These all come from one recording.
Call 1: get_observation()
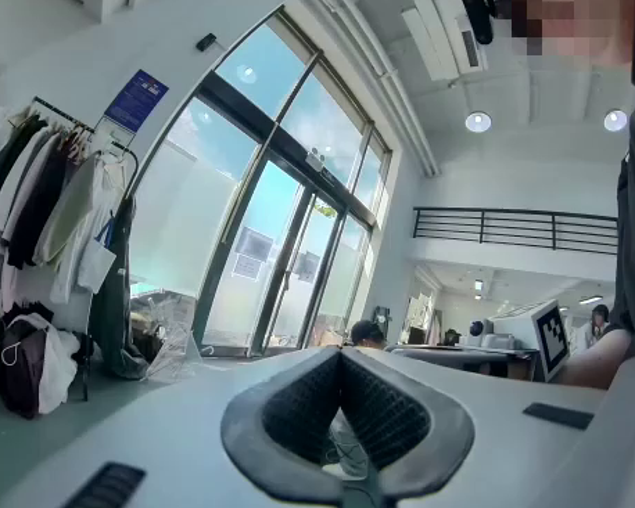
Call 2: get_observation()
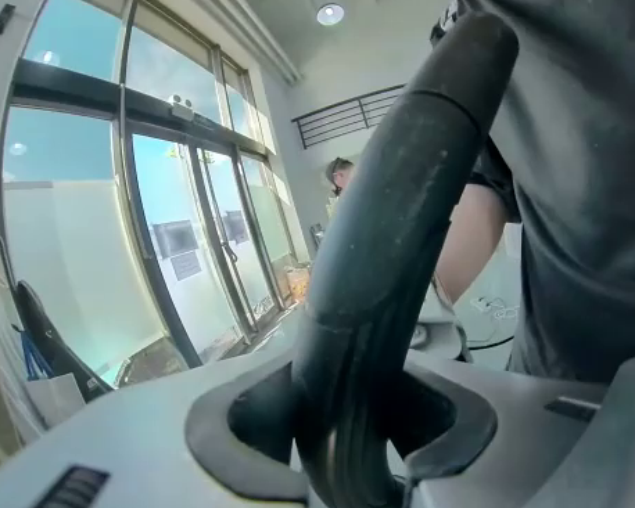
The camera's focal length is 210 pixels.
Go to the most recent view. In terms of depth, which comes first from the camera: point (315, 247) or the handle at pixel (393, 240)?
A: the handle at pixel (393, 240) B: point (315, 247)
A
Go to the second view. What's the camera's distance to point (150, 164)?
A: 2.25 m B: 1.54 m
B
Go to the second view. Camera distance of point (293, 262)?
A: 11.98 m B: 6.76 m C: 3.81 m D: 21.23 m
C
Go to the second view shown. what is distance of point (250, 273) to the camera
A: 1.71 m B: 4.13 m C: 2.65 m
C
